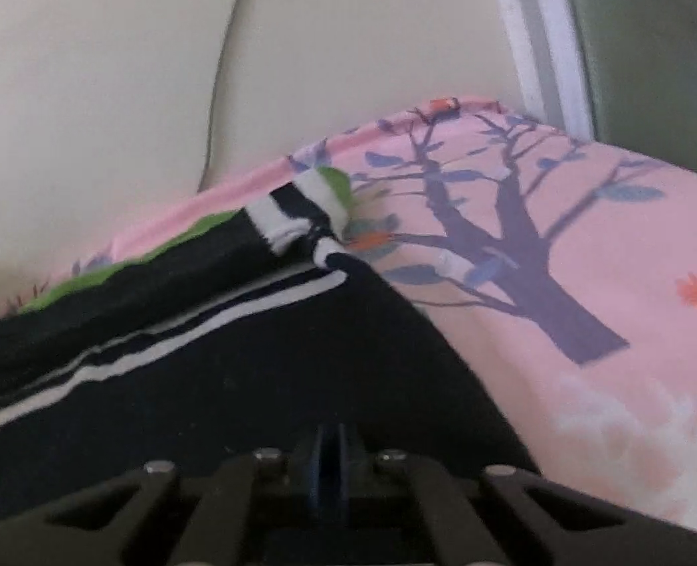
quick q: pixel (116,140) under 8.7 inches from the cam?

Nope.

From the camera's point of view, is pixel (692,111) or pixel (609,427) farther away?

Pixel (692,111).

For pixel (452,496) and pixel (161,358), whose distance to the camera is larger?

Pixel (161,358).

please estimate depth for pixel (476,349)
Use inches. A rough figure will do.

8 inches.

